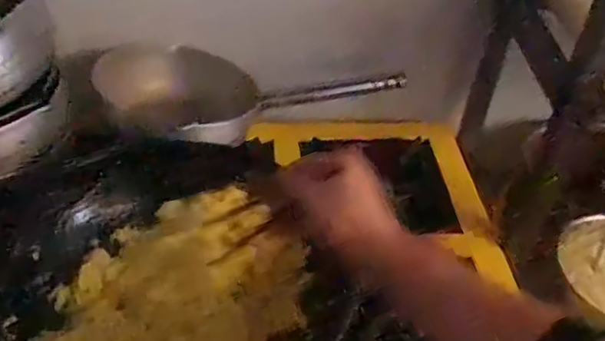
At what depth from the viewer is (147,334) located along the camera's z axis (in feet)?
1.740

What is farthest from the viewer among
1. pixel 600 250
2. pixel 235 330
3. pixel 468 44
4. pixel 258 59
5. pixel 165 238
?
pixel 258 59

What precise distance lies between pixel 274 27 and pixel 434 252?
41.1 centimetres

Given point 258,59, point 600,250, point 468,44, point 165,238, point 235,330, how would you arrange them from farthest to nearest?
point 258,59, point 468,44, point 600,250, point 165,238, point 235,330

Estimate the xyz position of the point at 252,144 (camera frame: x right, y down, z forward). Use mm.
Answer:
(-65, -34, 789)

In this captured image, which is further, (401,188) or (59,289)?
(401,188)

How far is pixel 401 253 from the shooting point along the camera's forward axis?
71.1 centimetres

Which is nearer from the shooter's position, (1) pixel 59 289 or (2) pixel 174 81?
(1) pixel 59 289

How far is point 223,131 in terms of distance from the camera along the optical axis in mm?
736

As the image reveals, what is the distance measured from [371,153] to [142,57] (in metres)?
0.336

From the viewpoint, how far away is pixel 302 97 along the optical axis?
80.8cm

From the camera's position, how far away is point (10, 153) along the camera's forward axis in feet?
1.927

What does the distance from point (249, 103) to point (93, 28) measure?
280mm

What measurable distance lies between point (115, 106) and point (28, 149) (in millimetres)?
220

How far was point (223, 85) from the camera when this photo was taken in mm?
798

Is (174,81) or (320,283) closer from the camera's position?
(320,283)

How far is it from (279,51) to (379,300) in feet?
1.511

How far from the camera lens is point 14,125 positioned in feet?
1.912

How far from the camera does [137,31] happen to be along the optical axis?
2.951 ft

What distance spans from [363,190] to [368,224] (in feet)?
0.153

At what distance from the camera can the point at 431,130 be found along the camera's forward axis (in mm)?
833

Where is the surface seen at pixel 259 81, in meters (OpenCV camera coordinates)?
(-0.065, -0.136, 0.922)

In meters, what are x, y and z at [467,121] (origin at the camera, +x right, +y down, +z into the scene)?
(0.227, -0.067, 0.830)
